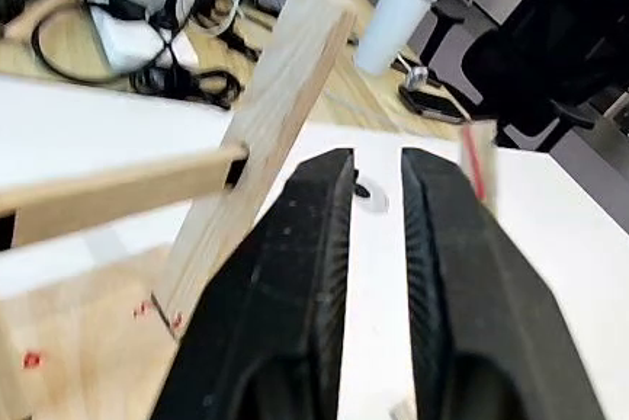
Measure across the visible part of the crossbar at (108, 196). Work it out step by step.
Actual span ≈ 2.4 cm
Opposite edges: (104, 170), (113, 220)
Span in the image = √((113 − 104)² + (220 − 170)²) = 51 px
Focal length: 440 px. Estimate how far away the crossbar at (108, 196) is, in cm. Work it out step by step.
Depth = focal length × actual span ÷ span in the image = 440 × 2.4 ÷ 51 = 20.7 cm
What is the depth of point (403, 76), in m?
0.994
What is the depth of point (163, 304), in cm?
28.4
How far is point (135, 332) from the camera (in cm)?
26.9
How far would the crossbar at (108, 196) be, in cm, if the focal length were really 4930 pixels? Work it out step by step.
Depth = focal length × actual span ÷ span in the image = 4930 × 2.4 ÷ 51 = 232.0 cm
